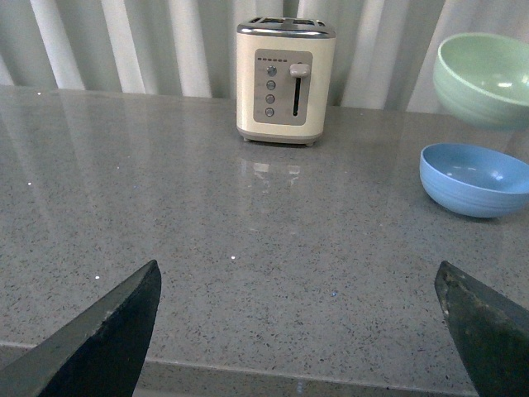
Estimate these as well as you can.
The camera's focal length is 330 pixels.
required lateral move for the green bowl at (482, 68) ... Right
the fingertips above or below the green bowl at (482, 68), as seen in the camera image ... Below
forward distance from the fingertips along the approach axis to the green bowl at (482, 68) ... 350 mm
